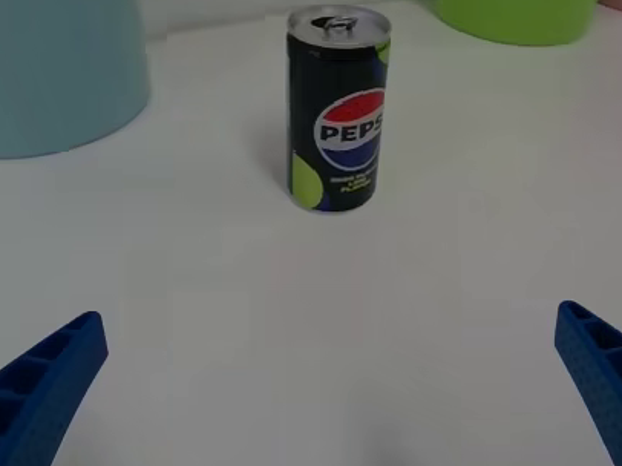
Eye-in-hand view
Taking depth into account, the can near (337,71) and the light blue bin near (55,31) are 6.9 inches apart.
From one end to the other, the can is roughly 4.3 inches.
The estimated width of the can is 1.9 inches.
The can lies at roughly 11.2 inches from the camera.
